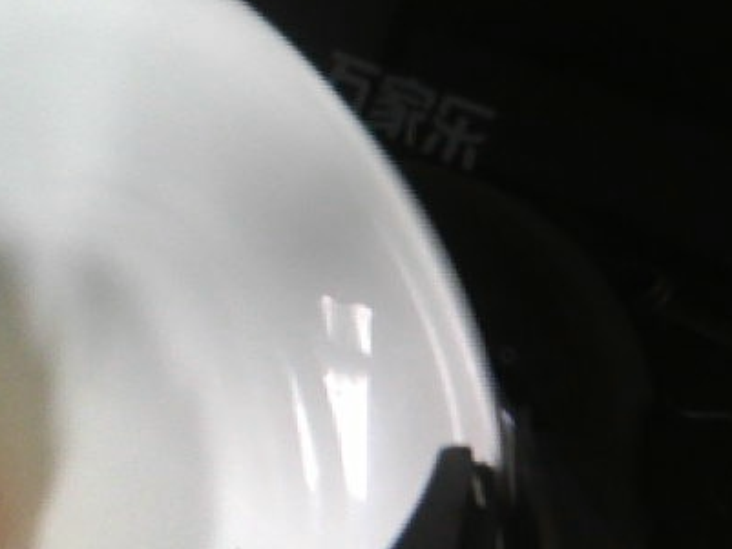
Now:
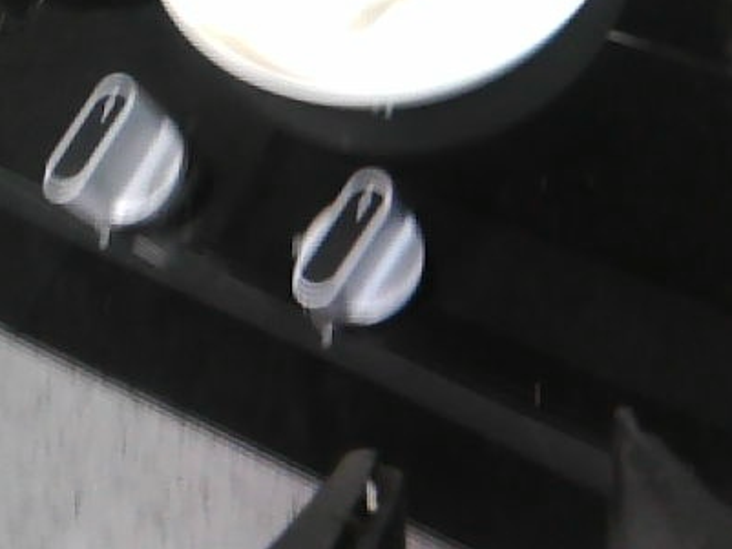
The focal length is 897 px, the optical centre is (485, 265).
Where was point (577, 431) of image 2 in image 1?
out of view
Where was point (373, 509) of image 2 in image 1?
on the gripper
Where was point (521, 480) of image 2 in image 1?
out of view
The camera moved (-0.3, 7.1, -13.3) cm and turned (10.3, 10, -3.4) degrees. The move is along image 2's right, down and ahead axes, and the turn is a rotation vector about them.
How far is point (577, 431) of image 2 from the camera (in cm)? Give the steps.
Match in image 1: out of view, so can't triangulate
Depth ≈ 28.8 cm
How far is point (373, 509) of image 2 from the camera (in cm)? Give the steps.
Match in image 1: it moves with the camera, so can't triangulate
Depth ≈ 9.0 cm
